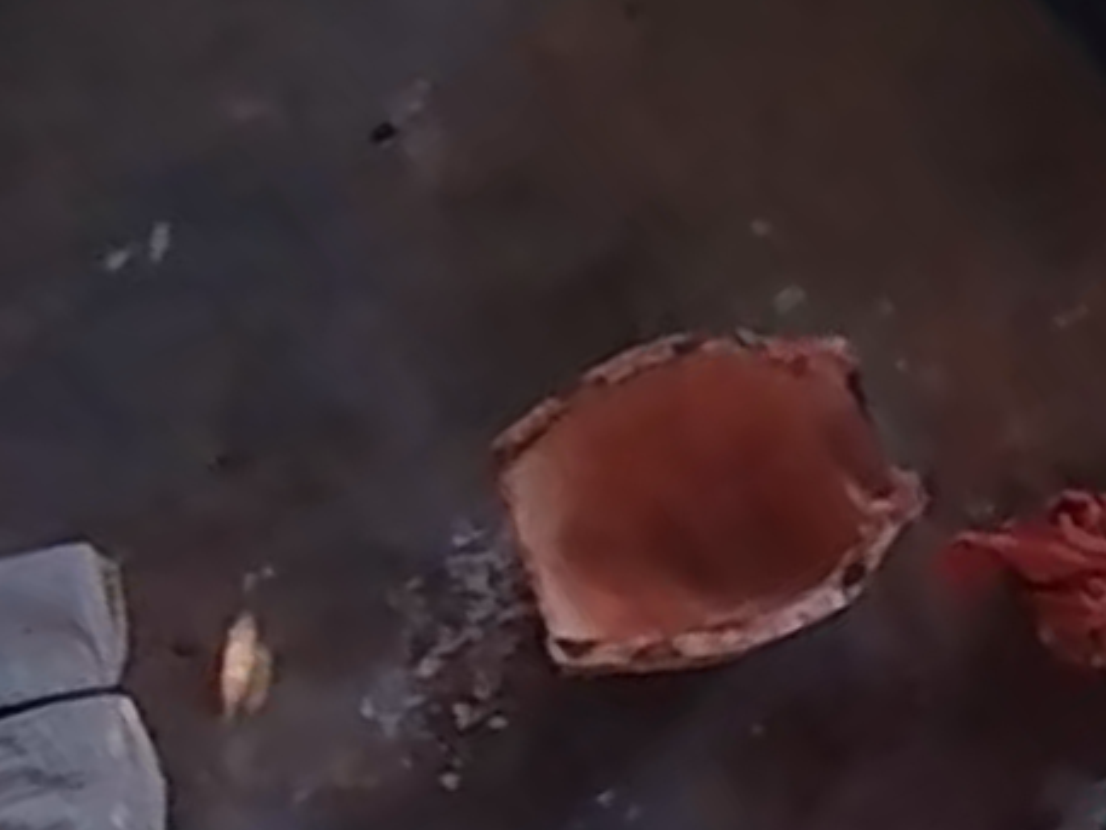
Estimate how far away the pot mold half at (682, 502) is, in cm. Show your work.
Endpoints: (501, 500), (926, 500)
Physical size ≈ 37.1 cm
Size in the image = 926 - 501 = 425 px
Focal length ≈ 1810 px
Depth = focal length · physical size / size in the image = 1810 · 37.1 / 425 = 158.0 cm
